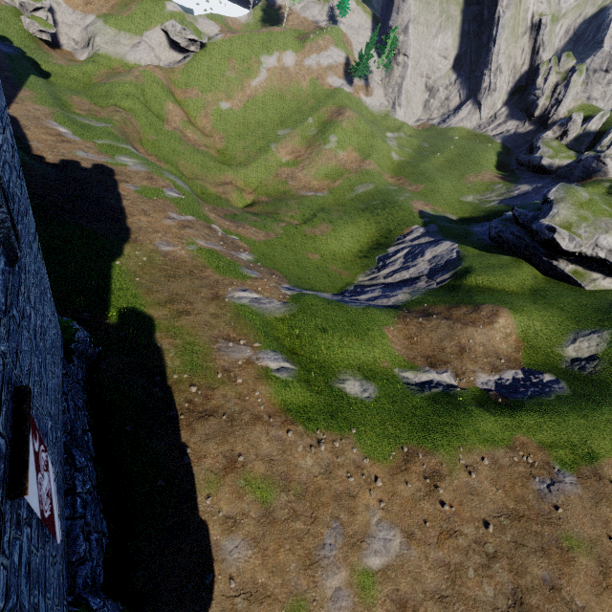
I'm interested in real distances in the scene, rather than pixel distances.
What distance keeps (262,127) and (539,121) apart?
2151 inches

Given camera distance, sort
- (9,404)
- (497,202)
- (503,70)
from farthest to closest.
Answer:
(503,70) > (497,202) > (9,404)

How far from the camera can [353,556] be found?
39.9ft

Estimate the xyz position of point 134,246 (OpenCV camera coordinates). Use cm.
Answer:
(-1302, -453, 2322)

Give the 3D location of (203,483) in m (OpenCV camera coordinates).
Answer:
(-4.07, 7.03, 12.12)

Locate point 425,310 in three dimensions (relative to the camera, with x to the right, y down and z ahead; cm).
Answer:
(1068, 39, 2745)

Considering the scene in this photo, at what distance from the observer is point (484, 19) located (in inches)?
2494

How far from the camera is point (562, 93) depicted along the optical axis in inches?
2271

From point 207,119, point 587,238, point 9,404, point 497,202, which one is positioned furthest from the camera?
point 207,119

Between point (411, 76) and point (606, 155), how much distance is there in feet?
139

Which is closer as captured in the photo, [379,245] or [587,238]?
[587,238]

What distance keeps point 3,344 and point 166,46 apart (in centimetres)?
7078

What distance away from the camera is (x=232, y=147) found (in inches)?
2089

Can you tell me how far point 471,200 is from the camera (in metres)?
50.9

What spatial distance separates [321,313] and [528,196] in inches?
1745

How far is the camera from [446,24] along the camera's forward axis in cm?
6550

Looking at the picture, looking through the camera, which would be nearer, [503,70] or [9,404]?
[9,404]

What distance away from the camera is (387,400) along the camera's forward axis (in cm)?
1861

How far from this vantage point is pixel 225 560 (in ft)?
35.1

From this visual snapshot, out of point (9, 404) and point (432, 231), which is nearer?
point (9, 404)

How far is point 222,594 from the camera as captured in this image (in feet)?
33.0

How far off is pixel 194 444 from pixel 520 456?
54.6ft

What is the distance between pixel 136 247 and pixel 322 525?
71.8 feet
